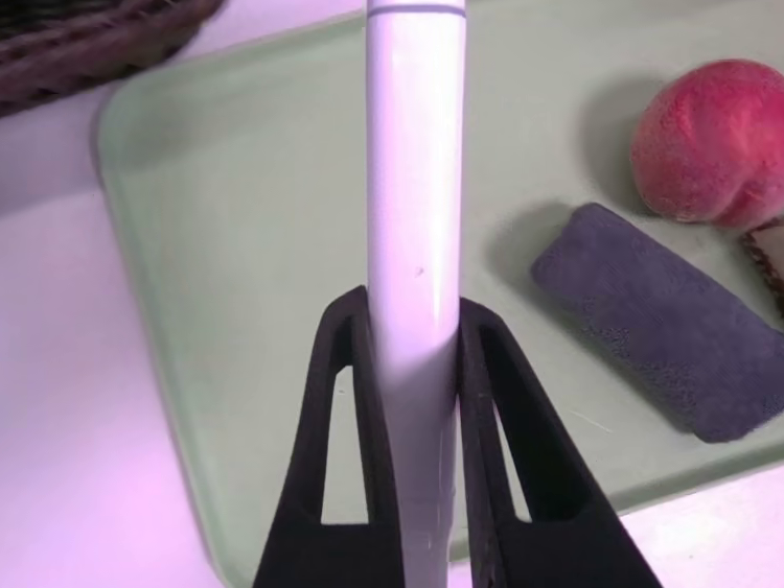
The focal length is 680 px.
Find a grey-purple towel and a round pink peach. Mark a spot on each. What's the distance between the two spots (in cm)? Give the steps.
Grey-purple towel: pixel (721, 369), depth ~ 28.5 cm
Round pink peach: pixel (725, 131), depth ~ 26.6 cm
Offset in the image plane ~ 9.6 cm
Depth offset = 28.5 - 26.6 = 1.9 cm
Straight-line distance = sqrt(offset in the image plane**2 + depth offset**2) = sqrt(9.6**2 + 1.9**2) = 9.8 cm
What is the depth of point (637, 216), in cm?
33.3
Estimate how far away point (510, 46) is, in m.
0.337
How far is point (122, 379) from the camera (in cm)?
33.0
